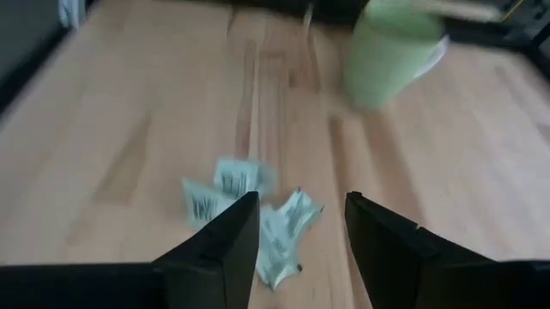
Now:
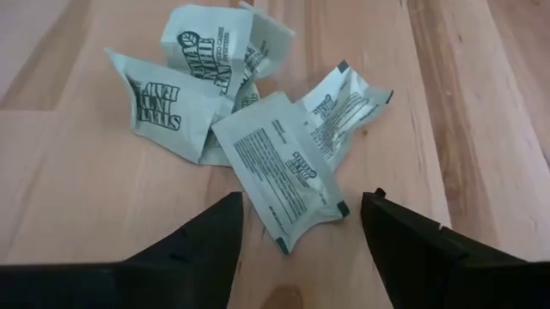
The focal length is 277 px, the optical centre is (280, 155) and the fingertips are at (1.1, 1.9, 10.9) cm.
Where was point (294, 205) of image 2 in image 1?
[275, 266]
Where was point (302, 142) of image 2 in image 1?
[280, 233]
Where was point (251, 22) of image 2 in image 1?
[257, 170]
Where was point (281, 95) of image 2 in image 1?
[269, 206]
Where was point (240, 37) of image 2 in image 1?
[251, 177]
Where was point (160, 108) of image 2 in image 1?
[205, 212]
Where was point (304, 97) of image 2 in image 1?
[281, 207]
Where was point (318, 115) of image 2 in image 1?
[287, 217]
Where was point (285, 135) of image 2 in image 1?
[271, 228]
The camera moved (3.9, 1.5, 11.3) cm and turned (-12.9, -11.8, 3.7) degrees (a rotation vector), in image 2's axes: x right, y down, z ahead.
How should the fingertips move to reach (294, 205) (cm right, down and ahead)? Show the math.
Match in image 1: (275, 266)
Lens distortion: small
Without the rotation = (275, 266) rotated by (12.9, 11.8, -3.7) degrees = (336, 198)
Shift in x = 336 - 294 = 42 px
Pixels from centre = 336 - 280 = 56 px
Depth = (focal length * move right - pixels from centre * move ahead) / shift = (277 * 3.9 - 56 * 11.3) / 42 = (1080.3 - 632.8) / 42 = 447.5 / 42 = 10.7 cm
Right of the camera = (x - centre x) * depth / focal length = (294 - 280) * 10.7 / 277 = 0.5 cm
Down from the camera = (y - centre y) * depth / focal length = (205 - 155) * 10.7 / 277 = 1.9 cm
From the fingertips = (right, down, depth) - fingertips = (0.5, 1.9, 10.7) - (1.1, 1.9, 10.9) = (-0.6, 0.0, -0.2) cm
Between the fingers? yes
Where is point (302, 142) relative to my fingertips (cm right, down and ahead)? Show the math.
Match in image 1: (280, 233)
Lens distortion: small
Without the rotation = (280, 233) rotated by (12.9, 11.8, -3.7) degrees = (340, 168)
Shift in x = 340 - 302 = 38 px
Pixels from centre = 340 - 280 = 60 px
Depth = (focal length * move right - pixels from centre * move ahead) / shift = (277 * 3.9 - 60 * 11.3) / 38 = (1080.3 - 678) / 38 = 402.3 / 38 = 10.6 cm
Right of the camera = (x - centre x) * depth / focal length = (302 - 280) * 10.6 / 277 = 0.8 cm
Down from the camera = (y - centre y) * depth / focal length = (142 - 155) * 10.6 / 277 = -0.5 cm
From the fingertips = (right, down, depth) - fingertips = (0.8, -0.5, 10.6) - (1.1, 1.9, 10.9) = (-0.3, -2.4, -0.3) cm
Between the fingers? no
